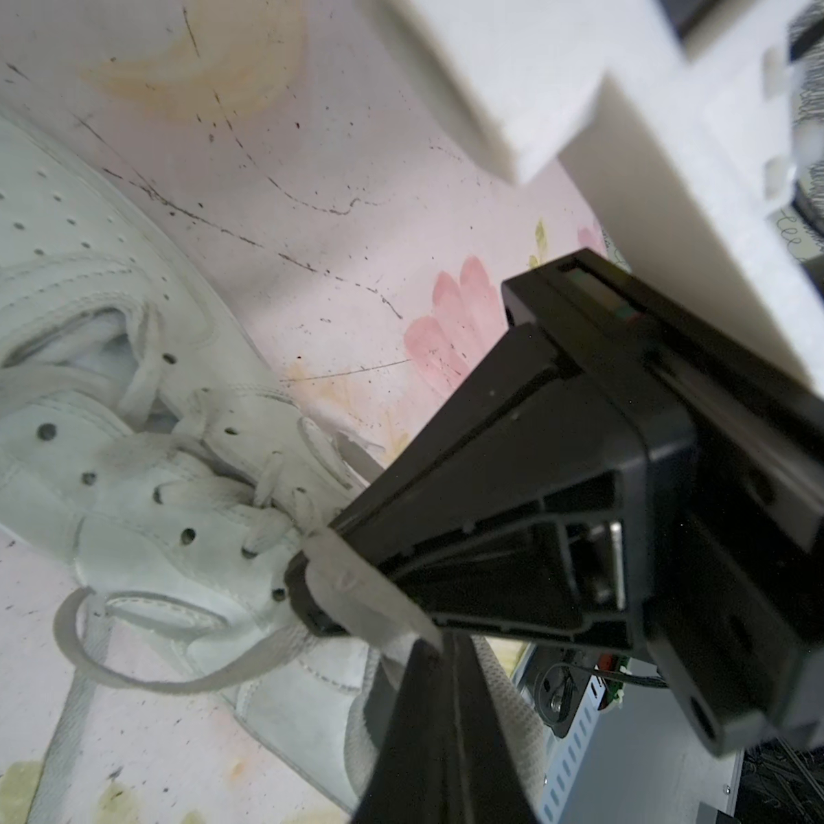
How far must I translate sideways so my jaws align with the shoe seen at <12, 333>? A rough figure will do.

10cm left

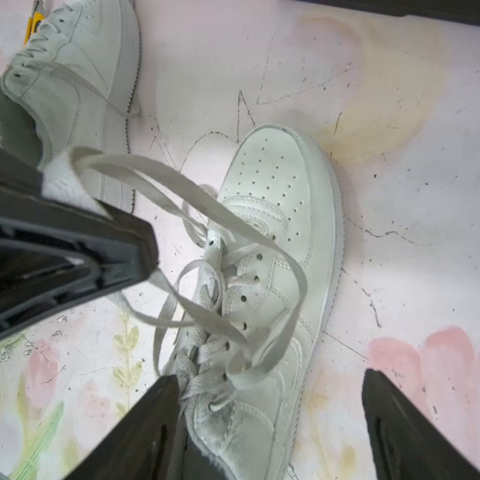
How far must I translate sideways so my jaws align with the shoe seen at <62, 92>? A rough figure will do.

19cm left

